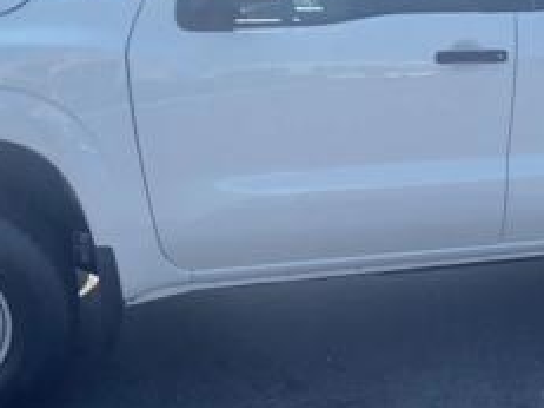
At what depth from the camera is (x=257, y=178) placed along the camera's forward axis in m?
3.03

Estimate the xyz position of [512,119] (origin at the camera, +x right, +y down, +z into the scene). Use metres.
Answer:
(0.94, -0.33, 3.20)

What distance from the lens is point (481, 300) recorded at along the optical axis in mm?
4290

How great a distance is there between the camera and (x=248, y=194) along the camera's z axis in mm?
3024

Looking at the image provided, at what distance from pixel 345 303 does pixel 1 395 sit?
73.5 inches

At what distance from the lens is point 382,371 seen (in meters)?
3.52

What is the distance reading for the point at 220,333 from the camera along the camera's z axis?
391cm

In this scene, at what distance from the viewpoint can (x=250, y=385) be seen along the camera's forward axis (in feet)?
11.2

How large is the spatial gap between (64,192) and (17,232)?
0.67 ft

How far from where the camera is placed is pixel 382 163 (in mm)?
3129

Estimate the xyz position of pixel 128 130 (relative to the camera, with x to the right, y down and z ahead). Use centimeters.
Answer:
(-48, -25, 288)

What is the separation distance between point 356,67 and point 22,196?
129 centimetres

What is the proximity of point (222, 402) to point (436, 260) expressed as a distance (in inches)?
39.9

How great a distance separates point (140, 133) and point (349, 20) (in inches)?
33.8

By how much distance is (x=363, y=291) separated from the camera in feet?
14.6

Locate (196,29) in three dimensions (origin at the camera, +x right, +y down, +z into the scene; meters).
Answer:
(-0.25, -0.59, 2.87)

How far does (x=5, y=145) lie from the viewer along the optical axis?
285 cm
